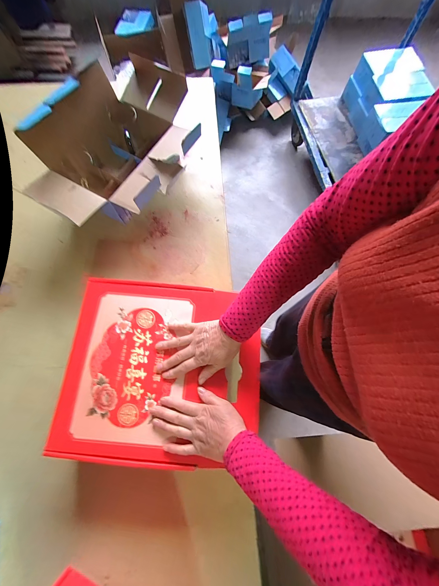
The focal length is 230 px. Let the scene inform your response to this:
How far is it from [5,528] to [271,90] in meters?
2.295

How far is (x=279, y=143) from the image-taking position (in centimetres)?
170.3

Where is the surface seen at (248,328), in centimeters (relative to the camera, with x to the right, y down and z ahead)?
(5.2, 6.2, 40.3)

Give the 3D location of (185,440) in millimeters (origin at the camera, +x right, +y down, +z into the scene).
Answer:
(-61, 262, 409)

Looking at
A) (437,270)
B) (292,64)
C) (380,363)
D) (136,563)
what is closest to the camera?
(437,270)

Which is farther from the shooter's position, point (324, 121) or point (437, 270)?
point (324, 121)

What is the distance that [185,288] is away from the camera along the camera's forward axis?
19.90 inches

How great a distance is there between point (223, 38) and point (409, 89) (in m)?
1.206

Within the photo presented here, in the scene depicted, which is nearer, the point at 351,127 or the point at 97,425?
the point at 97,425

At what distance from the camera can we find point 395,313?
20.2 centimetres

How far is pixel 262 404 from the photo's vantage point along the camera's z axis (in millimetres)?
924

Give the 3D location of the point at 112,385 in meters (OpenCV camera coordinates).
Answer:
(-0.203, 0.176, 0.437)

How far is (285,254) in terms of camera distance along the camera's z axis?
35.4 centimetres

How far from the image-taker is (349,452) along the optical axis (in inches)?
24.36

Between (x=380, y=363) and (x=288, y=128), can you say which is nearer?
(x=380, y=363)

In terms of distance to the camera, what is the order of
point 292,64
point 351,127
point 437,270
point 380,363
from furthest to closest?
point 292,64, point 351,127, point 380,363, point 437,270

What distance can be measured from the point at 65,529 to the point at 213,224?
2.478 ft

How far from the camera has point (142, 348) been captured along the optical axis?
462 mm

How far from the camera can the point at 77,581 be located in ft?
1.392

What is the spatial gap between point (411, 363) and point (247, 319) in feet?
0.768

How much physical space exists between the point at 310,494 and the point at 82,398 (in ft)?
1.319

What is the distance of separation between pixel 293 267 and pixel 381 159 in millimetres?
161

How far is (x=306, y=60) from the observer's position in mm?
1292
